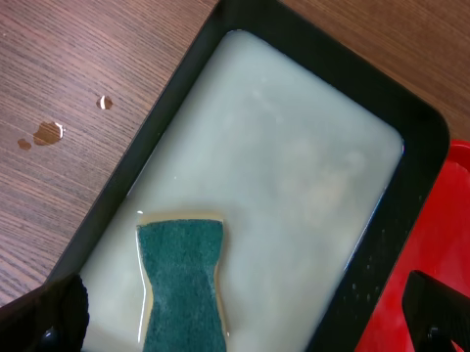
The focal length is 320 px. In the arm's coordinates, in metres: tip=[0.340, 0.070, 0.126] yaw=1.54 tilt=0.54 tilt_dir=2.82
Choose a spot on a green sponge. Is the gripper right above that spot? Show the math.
Green sponge: pixel (180, 239)
Going straight down, the gripper lands at: (214, 240)
Error right in the picture ~ -0.021 m
Error up in the picture ~ 0.001 m
Picture right, in the arm's axes = (cos(yaw), sin(yaw)) = (cos(1.54), sin(1.54)) = (0.031, 1.000)
Picture up, in the arm's axes = (-sin(yaw), cos(yaw)) = (-1.000, 0.031)
Move = error right * picture right + error up * picture up = -0.021 * (0.031, 1.000) + 0.001 * (-1.000, 0.031) = (-0.002, -0.021) m
Goal = tip + move = (0.340, 0.070) + (-0.002, -0.021) = (0.338, 0.049) m
Length of the move = sqrt((-0.002)**2 + (-0.021)**2) = 0.021 m
Lined up (within 0.02 m)? 0.021 >= 0.02, so no
